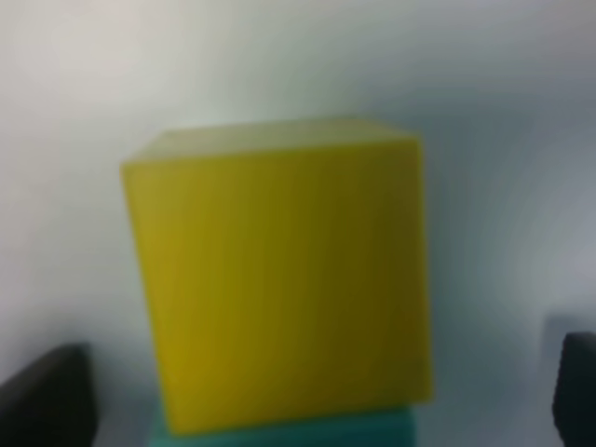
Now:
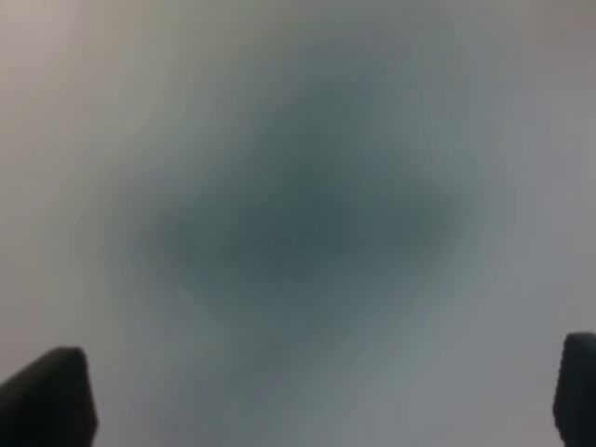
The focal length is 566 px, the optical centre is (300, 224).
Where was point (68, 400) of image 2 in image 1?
on the gripper
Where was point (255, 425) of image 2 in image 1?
out of view
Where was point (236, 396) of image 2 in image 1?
out of view
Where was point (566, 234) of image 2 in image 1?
out of view
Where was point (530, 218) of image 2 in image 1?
out of view
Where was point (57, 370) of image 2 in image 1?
on the gripper
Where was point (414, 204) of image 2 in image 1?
out of view
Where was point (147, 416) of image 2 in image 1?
out of view
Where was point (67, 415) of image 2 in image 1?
on the gripper
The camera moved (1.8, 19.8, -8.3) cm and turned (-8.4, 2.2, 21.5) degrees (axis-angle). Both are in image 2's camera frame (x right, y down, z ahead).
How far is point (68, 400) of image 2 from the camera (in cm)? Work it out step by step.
In image 1: it moves with the camera, so can't triangulate
Depth ≈ 10.9 cm
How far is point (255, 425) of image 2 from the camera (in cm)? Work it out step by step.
In image 1: out of view, so can't triangulate
Depth ≈ 30.3 cm
